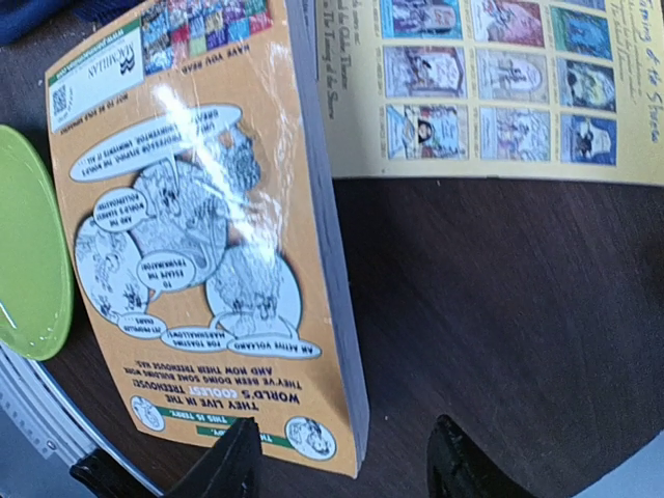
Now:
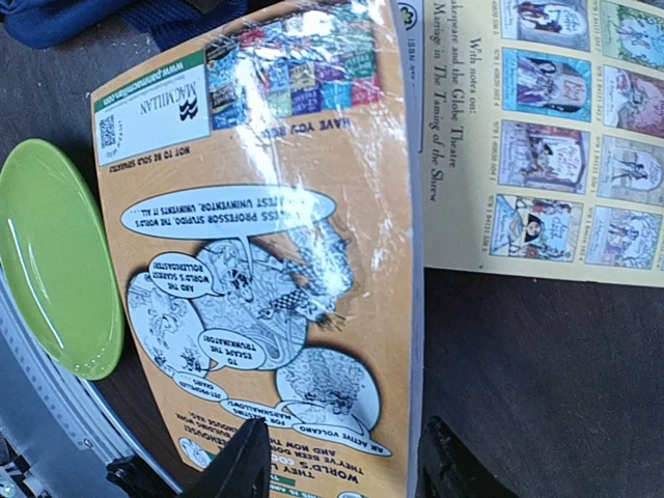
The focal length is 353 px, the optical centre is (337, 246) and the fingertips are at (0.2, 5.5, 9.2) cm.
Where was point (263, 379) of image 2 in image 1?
[195, 295]
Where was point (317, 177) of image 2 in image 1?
[227, 93]
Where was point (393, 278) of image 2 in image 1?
[292, 162]
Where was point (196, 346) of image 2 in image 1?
[135, 278]
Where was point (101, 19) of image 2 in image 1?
[52, 14]
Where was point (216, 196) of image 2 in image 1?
[148, 127]
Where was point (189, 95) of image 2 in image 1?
[128, 53]
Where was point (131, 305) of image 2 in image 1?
[78, 257]
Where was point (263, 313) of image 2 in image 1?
[189, 224]
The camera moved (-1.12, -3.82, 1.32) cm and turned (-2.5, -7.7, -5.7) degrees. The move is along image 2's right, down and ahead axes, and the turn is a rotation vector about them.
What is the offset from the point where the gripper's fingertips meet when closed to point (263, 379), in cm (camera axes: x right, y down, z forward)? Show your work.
Same point in image 1: (195, 295)
Lens distortion: small
Corrected for the turn = (195, 295) rotated by (2.5, 7.7, 5.7) degrees = (245, 266)
Disparity in y = 266 - 379 = -113 px
Pixels from centre = 266 - 246 = 20 px
Depth = (focal length · move down - pixels from centre · move ahead) / disparity = (353 · (-3.82) - 20 · 1.32) / (-113) = (-1348.46 - 26.4) / (-113) = -1374.86 / (-113) = 12.2 cm
Right of the camera ≈ -2.7 cm
Down from the camera ≈ 4.9 cm
From the fingertips = (right, down, depth) - fingertips = (-2.7, 4.9, 12.2) - (0.2, 5.5, 9.2) = (-2.9, -0.6, 3.0) cm
Between the fingers? no
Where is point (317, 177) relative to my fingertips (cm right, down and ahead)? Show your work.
Same point in image 1: (227, 93)
Lens distortion: too large to triangulate
Estimated depth ≈ 8.9 cm
Right of the camera = (x - centre x) · depth / focal length = (317 - 337) · 8.9 / 353 = -0.5 cm
Down from the camera = (y - centre y) · depth / focal length = (177 - 246) · 8.9 / 353 = -1.7 cm
From the fingertips = (right, down, depth) - fingertips = (-0.5, -1.7, 8.9) - (0.2, 5.5, 9.2) = (-0.7, -7.2, -0.3) cm
Between the fingers? no
